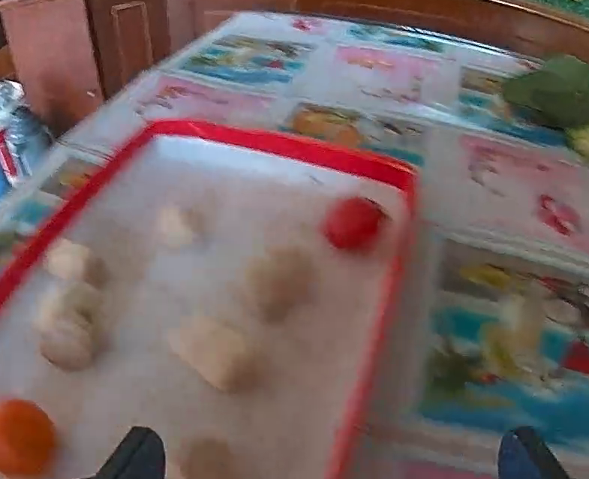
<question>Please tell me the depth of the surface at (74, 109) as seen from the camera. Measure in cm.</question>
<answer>145.8 cm</answer>
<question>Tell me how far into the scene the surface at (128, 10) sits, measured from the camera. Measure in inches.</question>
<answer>49.0 in</answer>
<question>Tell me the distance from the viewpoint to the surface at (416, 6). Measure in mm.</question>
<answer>1099 mm</answer>
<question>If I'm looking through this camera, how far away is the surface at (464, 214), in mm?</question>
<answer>298 mm</answer>
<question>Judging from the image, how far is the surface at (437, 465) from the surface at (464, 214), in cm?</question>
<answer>17.7 cm</answer>
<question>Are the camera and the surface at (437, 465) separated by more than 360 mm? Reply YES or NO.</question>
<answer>NO</answer>
